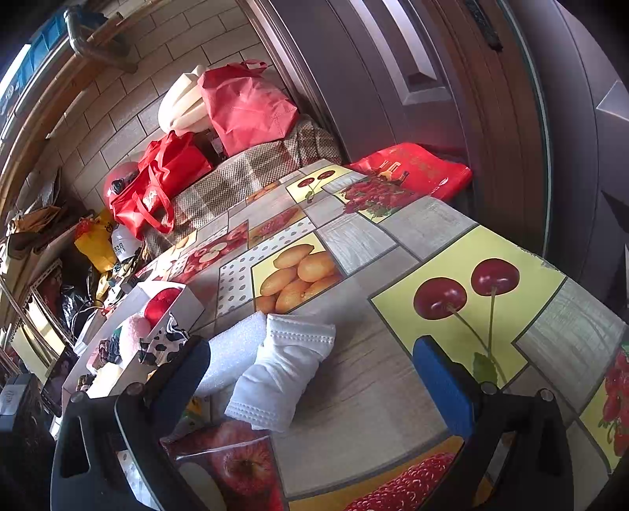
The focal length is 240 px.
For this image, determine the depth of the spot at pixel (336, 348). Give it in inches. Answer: It's 6.5 in away.
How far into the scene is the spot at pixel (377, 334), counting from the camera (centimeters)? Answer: 15.9 cm.
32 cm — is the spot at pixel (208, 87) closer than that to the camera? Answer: no
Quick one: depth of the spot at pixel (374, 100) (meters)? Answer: About 0.610 m.
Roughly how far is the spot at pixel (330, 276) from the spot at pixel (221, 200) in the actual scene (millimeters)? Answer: About 611 mm, straight-line.
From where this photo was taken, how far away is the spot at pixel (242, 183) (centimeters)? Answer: Depth: 69.5 cm.
